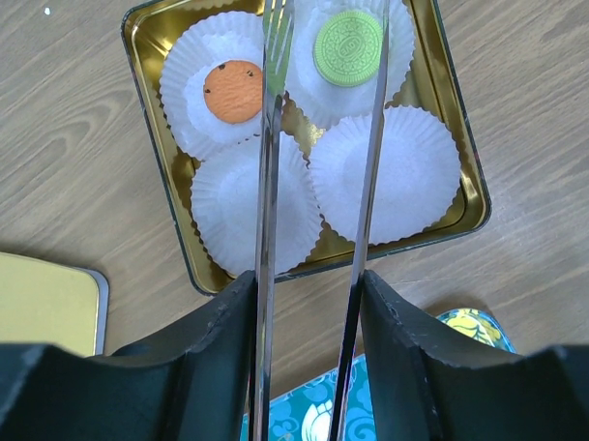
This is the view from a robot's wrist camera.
The lateral correction needed for the gold tin at (153, 24) is to the left.
The fingertips would come level with the orange cookie at (233, 86) after a forward move of one hundred fifty-one millimetres.
From the hand's current position, the orange cookie at (233, 86) is to the left.
